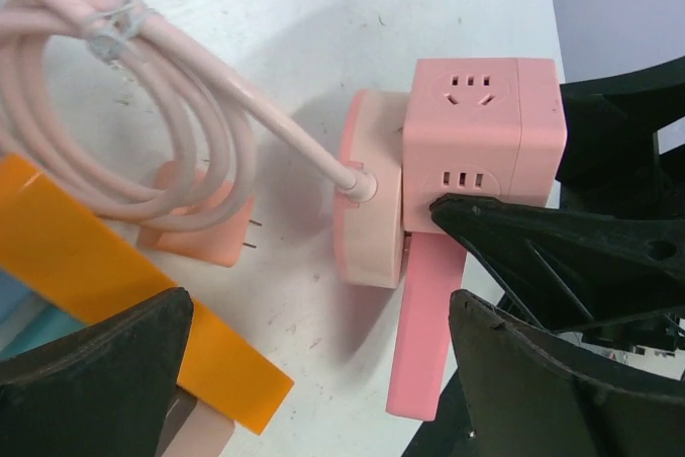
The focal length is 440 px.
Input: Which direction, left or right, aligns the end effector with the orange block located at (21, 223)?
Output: left
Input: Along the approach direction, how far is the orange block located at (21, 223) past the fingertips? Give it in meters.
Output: about 0.011 m
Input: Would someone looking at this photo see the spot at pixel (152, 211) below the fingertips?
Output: no
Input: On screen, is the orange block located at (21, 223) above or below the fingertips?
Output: above
